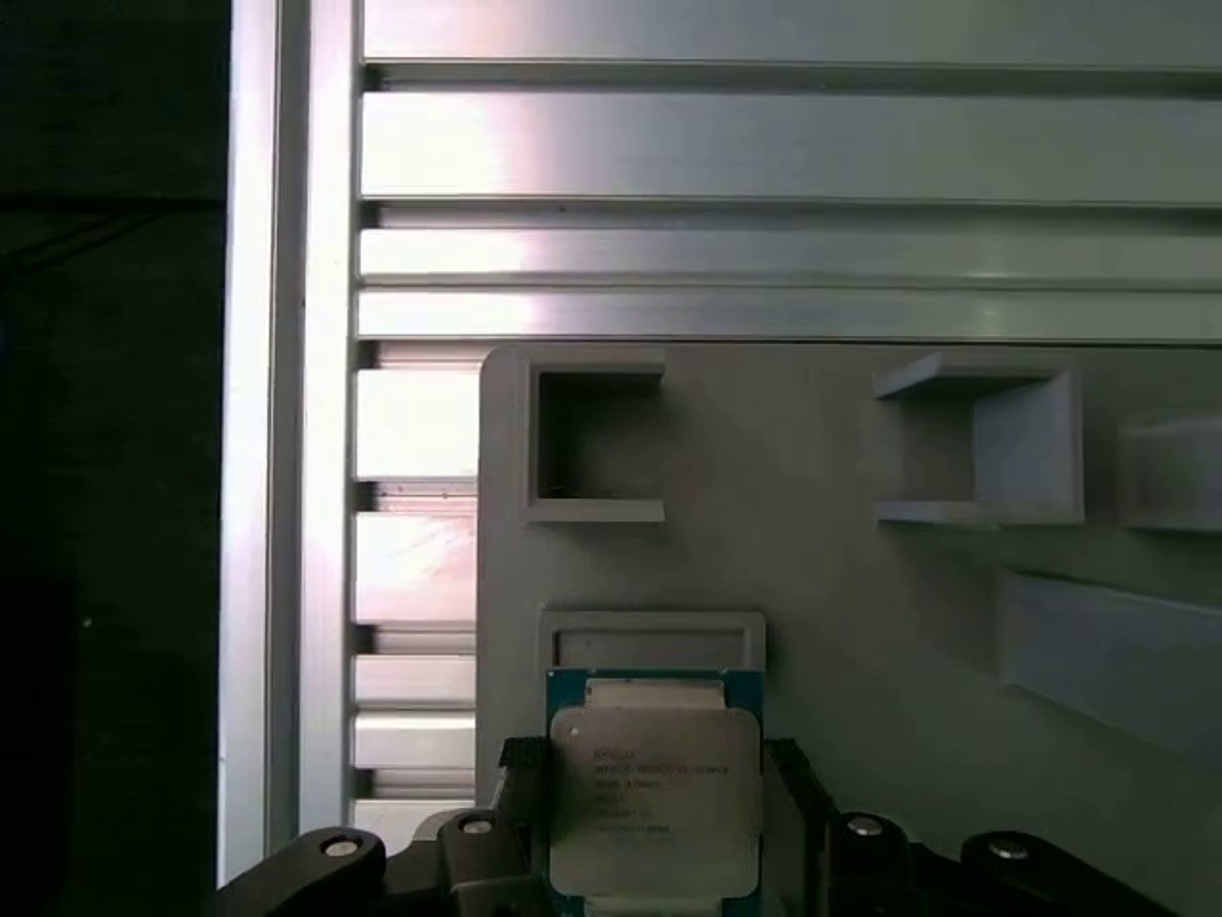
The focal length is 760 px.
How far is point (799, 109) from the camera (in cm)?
21.5
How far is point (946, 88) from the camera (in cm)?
21.8
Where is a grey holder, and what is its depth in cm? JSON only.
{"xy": [990, 457], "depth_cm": 19.7}
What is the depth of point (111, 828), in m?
1.01
